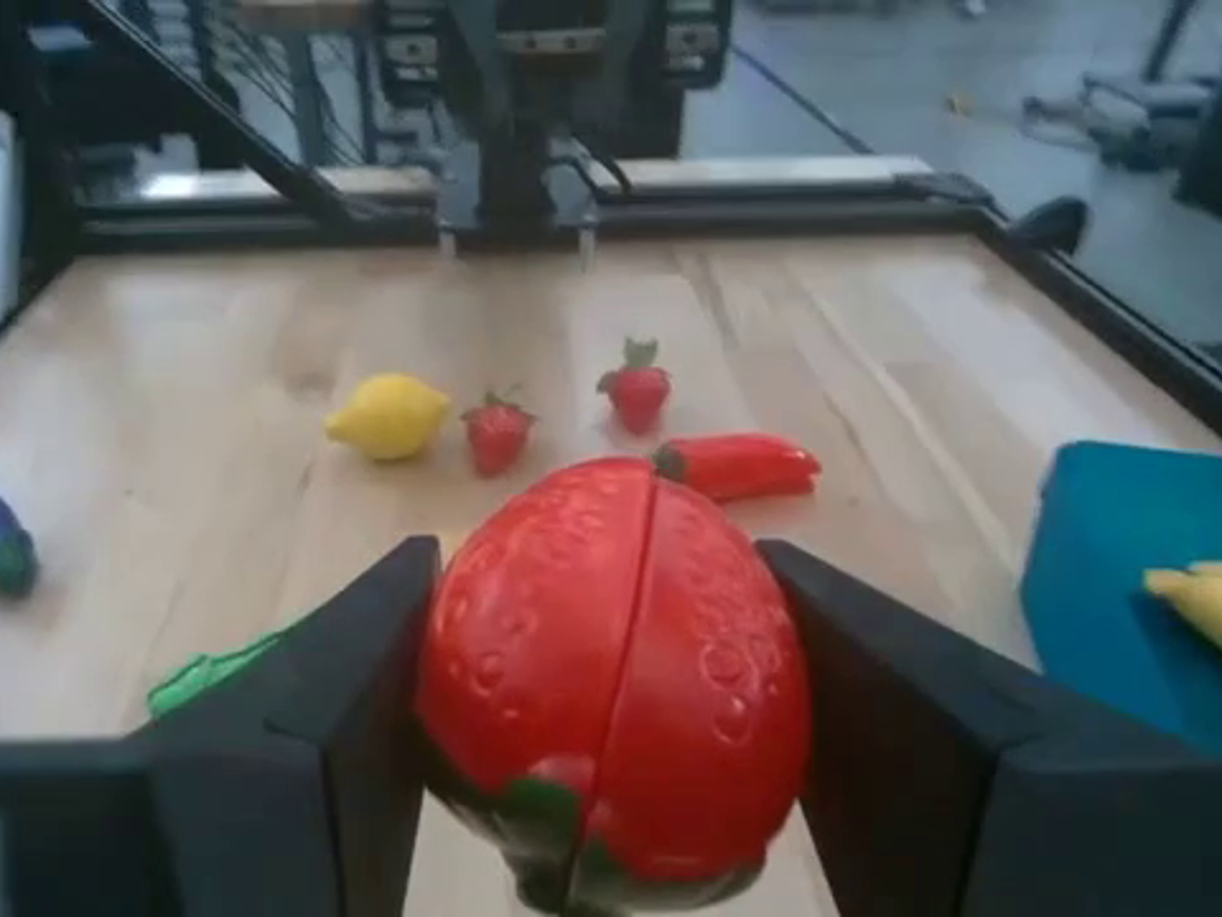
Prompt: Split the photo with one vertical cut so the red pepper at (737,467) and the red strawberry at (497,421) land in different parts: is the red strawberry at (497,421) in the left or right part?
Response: Left.

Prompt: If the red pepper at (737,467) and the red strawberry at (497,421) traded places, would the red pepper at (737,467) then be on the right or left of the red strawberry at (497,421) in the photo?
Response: Left.

